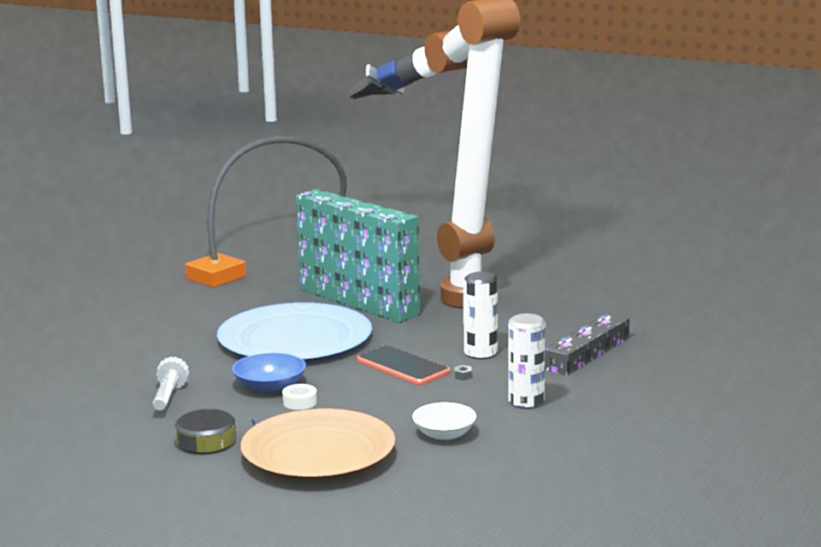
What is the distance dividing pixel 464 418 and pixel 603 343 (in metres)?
0.356

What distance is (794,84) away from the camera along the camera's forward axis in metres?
4.306

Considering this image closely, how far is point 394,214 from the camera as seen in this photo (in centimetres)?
258.6

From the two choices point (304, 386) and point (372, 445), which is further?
point (304, 386)

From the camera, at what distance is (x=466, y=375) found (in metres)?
2.363

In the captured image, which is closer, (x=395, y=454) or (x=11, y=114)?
(x=395, y=454)

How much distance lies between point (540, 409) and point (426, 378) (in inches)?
7.89

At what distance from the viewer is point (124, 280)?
2833 millimetres

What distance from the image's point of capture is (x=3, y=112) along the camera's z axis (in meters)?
4.159

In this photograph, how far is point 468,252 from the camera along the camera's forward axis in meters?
2.632

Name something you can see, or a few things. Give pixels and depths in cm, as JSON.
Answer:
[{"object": "can", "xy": [480, 314], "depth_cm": 241.3}, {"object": "plate", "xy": [295, 330], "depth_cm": 256.7}]

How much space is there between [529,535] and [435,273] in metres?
1.001

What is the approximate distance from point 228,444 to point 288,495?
0.171 m

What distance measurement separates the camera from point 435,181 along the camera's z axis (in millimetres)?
3428

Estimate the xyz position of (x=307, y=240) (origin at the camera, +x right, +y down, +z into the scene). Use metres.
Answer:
(-0.184, -0.059, 2.715)

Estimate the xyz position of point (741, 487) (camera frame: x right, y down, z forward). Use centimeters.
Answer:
(43.9, 28.4, 201.0)

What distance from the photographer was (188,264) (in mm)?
2820

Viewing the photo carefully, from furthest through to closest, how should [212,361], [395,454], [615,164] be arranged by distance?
1. [615,164]
2. [212,361]
3. [395,454]
